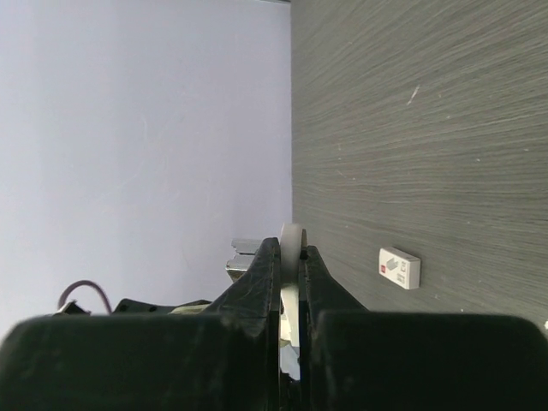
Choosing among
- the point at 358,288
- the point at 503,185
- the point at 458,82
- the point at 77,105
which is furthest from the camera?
the point at 77,105

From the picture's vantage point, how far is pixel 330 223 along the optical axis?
59.3cm

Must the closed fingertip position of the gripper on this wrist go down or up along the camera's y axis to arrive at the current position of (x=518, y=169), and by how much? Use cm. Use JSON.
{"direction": "up", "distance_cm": 4.3}

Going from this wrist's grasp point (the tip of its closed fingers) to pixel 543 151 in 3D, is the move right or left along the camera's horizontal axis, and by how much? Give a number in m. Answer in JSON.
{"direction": "right", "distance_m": 0.173}

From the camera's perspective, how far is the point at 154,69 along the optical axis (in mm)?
785

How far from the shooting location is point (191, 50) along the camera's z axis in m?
0.800

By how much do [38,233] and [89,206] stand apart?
103 mm

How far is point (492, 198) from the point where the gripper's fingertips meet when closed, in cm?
20.8

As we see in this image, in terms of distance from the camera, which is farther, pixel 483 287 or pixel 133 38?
pixel 133 38

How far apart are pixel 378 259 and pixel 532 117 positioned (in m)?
0.250

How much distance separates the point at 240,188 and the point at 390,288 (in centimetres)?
48.7

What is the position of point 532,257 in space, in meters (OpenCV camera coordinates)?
(0.180, 0.036, 0.244)

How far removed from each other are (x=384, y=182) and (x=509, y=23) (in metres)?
0.208

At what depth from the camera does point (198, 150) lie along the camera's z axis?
32.17 inches

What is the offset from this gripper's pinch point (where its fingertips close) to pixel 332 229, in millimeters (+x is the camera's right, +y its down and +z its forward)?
(86, 20, 434)

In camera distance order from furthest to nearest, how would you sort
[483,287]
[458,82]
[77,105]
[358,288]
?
[77,105] > [358,288] > [458,82] > [483,287]

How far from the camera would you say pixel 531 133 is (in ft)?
0.794

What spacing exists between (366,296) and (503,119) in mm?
292

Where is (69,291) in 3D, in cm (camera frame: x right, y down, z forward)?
(-41.0, 17.4, 77.3)

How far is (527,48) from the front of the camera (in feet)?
0.795

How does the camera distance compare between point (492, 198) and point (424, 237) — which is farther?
point (424, 237)

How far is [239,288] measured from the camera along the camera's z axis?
0.095 m

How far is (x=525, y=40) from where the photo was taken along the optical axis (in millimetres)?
244

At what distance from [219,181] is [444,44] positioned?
23.09 inches

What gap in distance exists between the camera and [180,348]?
1.28 inches

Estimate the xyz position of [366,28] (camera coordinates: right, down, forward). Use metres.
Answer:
(0.117, -0.224, 0.461)

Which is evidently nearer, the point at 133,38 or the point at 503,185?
the point at 503,185
